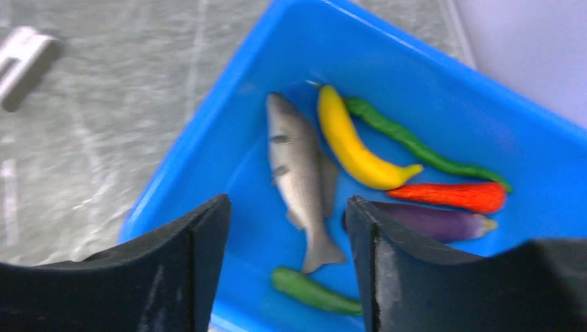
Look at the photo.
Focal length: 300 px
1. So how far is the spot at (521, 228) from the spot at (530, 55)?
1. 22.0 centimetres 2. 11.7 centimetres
1. 22.0 centimetres
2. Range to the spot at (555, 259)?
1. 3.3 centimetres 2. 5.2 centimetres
1. 3.3 centimetres
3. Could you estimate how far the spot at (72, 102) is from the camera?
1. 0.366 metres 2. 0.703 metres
1. 0.366 metres
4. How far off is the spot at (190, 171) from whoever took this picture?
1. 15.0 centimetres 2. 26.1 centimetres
2. 26.1 centimetres
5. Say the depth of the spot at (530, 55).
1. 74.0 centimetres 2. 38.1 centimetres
2. 38.1 centimetres
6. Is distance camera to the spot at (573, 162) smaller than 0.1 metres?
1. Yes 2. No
2. No
